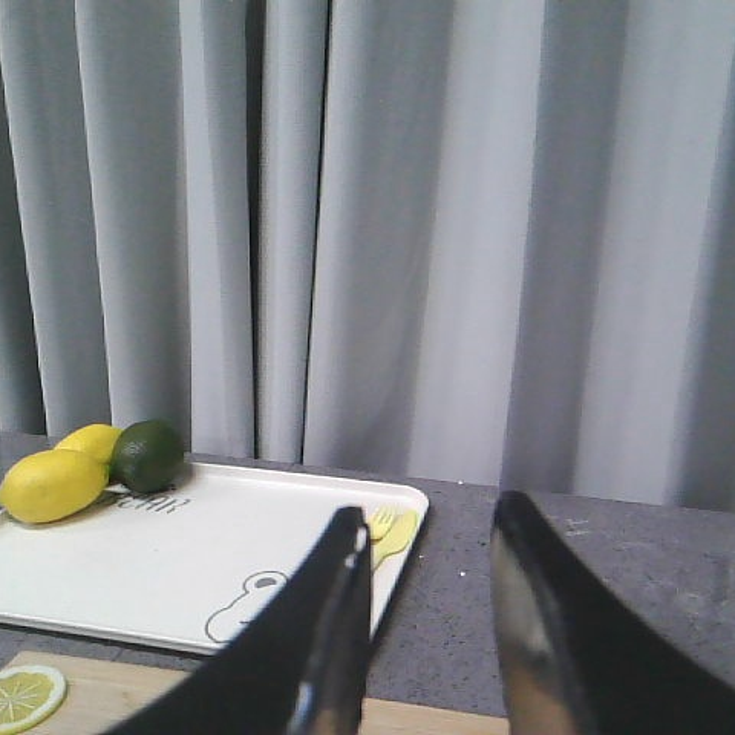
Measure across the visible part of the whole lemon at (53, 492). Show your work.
Real size ≈ 6.2 cm
Opposite edges: (40, 452), (62, 517)
Size in the image = √((62 - 40)² + (517 - 452)²) = 69 px
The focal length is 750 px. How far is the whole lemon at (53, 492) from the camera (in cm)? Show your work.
Distance = focal length · real size / size in the image = 750 · 6.2 / 69 = 67.4 cm
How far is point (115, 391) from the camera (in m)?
0.851
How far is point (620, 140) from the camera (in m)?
0.708
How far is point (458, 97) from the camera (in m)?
0.728
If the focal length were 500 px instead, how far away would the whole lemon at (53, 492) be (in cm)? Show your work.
Distance = focal length · real size / size in the image = 500 · 6.2 / 69 = 44.9 cm
